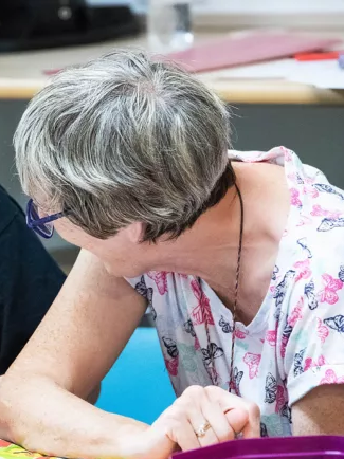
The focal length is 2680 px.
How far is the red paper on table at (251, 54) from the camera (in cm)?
432.8
